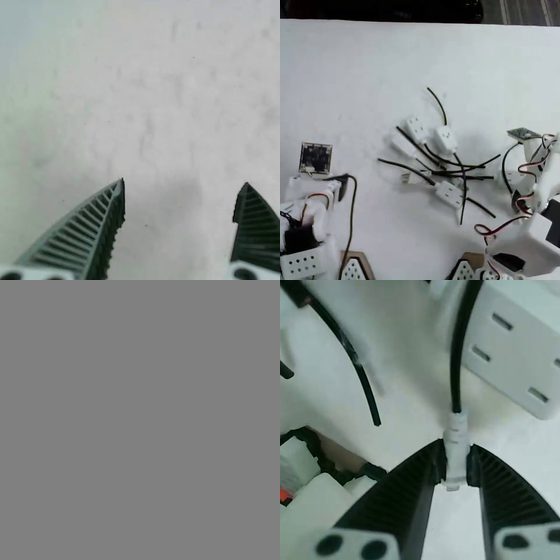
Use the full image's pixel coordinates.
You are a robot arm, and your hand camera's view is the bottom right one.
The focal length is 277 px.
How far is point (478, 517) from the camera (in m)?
0.183
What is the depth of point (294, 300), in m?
0.078
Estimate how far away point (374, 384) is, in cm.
13.9
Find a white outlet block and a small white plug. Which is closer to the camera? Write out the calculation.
White outlet block: pixel (542, 360), depth ≈ 8.3 cm
Small white plug: pixel (456, 445), depth ≈ 12.5 cm
Comparison: 8.3 < 12.5
Closer to the camera: white outlet block
